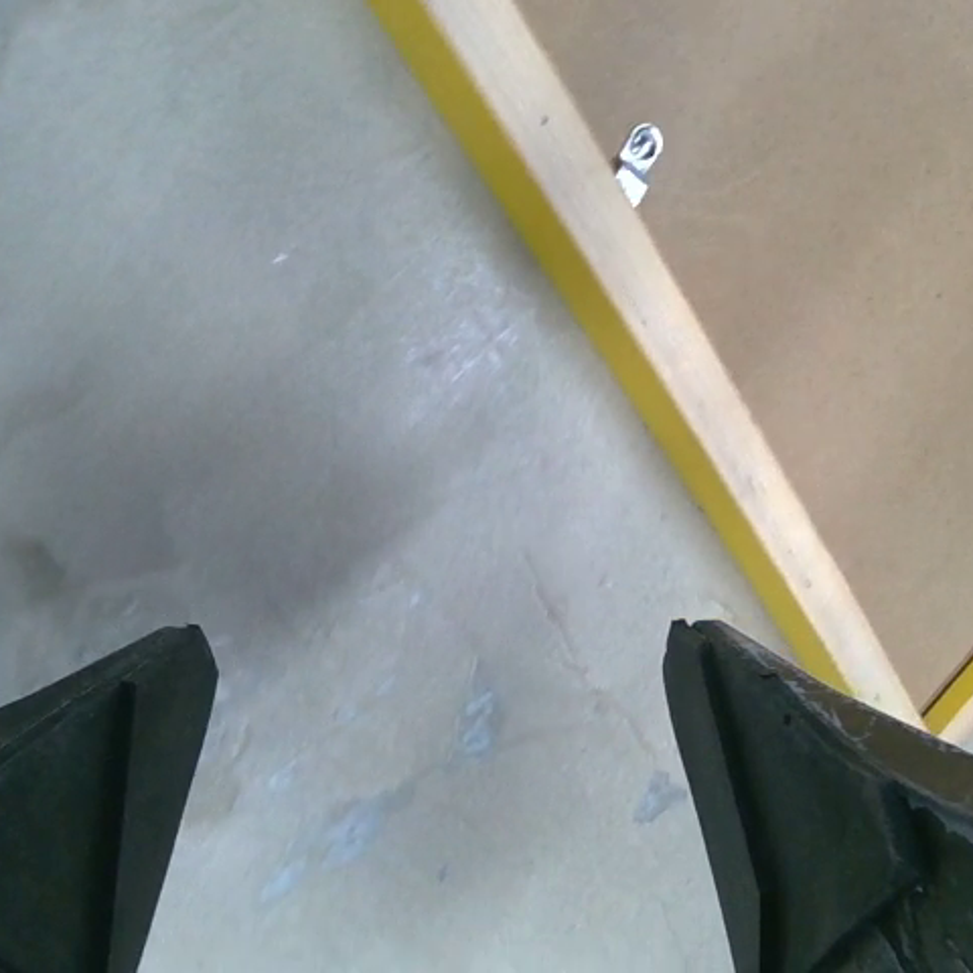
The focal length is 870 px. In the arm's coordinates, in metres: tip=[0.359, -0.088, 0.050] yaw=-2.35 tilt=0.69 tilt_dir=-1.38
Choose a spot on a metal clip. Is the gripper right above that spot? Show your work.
Metal clip: at (639, 151)
Where the gripper would land: (372, 566)
Offset right in the image: about 0.059 m
Offset up in the image: about 0.084 m
Image right, in the arm's axes = (cos(yaw), sin(yaw)) = (cos(-2.35), sin(-2.35)) = (-0.703, -0.711)
Image up, in the arm's axes = (-sin(yaw), cos(yaw)) = (0.711, -0.703)
Move = offset right * image right + offset up * image up = 0.059 * (-0.703, -0.711) + 0.084 * (0.711, -0.703) = (0.018, -0.101) m
Target = tip + move = (0.359, -0.088) + (0.018, -0.101) = (0.377, -0.189) m
Distance to move = sqrt(0.018^2 + (-0.101)^2) = 0.103 m
Lined up (within 0.02 m)? 0.103 >= 0.02, so no
